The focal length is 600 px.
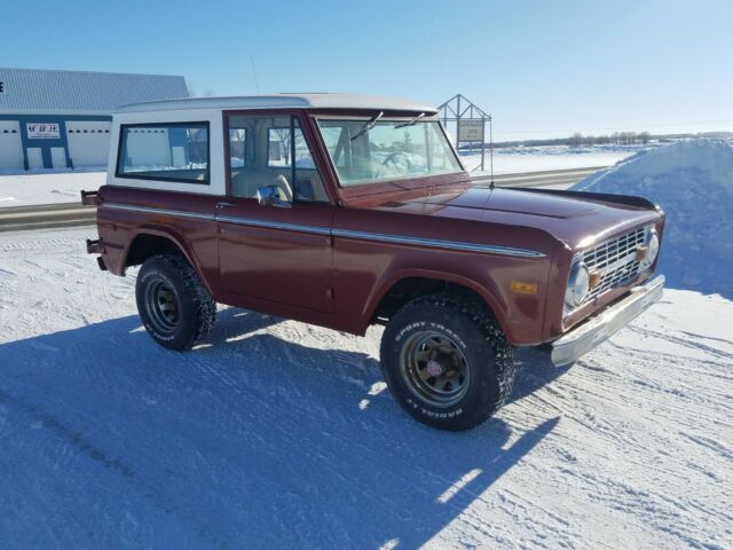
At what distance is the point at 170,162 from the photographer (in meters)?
5.11

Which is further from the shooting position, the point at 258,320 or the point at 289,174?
the point at 258,320

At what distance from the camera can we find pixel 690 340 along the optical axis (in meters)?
5.07

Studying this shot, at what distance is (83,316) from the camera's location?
6.03m

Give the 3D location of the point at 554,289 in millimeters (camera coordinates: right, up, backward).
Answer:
(1008, -77, -3211)

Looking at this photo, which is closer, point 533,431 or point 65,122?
point 533,431

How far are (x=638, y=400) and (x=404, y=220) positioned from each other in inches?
80.4

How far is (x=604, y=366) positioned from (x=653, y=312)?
1530 mm

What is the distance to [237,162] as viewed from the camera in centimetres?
458

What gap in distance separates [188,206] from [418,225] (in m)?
2.09

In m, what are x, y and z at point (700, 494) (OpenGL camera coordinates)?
(1.72, -1.13, -3.09)

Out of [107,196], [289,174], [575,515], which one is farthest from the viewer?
[107,196]

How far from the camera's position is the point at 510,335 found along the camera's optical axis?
340 centimetres

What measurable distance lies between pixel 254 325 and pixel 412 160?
7.26 feet

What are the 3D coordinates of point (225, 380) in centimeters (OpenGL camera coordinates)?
(-107, -80, -452)

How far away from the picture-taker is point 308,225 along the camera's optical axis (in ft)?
13.4

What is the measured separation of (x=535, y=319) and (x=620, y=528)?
109 cm

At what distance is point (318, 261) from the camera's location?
4.10m

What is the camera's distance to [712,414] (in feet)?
12.7

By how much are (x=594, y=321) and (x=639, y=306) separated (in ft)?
2.01

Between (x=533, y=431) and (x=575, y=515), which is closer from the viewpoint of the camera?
(x=575, y=515)

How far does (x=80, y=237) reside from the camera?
10.6 meters

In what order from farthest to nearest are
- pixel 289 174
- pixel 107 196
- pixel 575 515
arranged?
pixel 107 196 → pixel 289 174 → pixel 575 515
